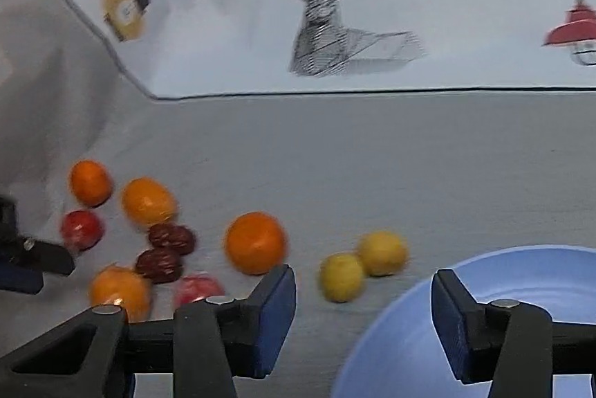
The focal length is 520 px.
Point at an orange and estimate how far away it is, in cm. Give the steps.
Position in the image: (255, 242)
Endpoints: (228, 259), (280, 226)
Apparent size = √((280 − 228)² + (259 − 226)²) = 62 px
Real size ≈ 3.8 cm
Distance from the camera = focal length × real size ÷ apparent size = 520 × 3.8 ÷ 62 = 31.9 cm
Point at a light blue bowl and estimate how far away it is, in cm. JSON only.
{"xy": [397, 373], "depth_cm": 24.2}
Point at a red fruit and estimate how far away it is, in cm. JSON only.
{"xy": [186, 286], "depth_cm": 27.8}
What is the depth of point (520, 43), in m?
0.45
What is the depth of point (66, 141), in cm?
40.1
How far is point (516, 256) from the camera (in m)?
0.26
